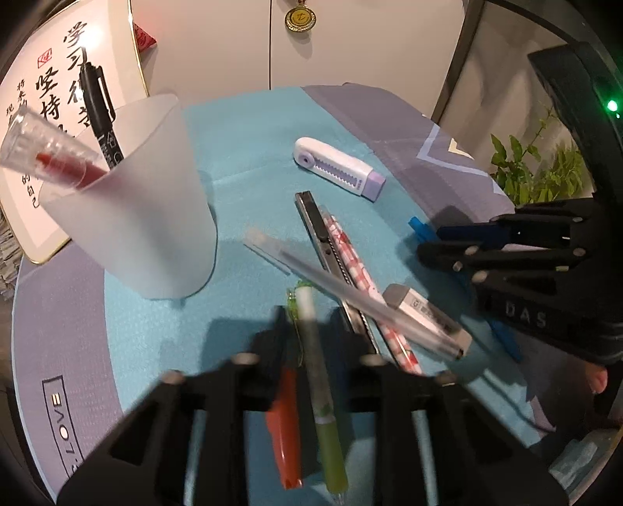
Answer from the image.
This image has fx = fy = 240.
Question: The pink checked pen at column 358, row 268 and the blue pen at column 419, row 228: which one is nearer to the camera?
Answer: It's the pink checked pen.

Question: What depth does the camera see the teal mat at column 249, row 148 at?
Answer: Close to 7.9 inches.

Question: How far is the grey-white eraser at column 424, row 311 from me, looking through this camera?
Answer: About 4.9 inches from the camera.

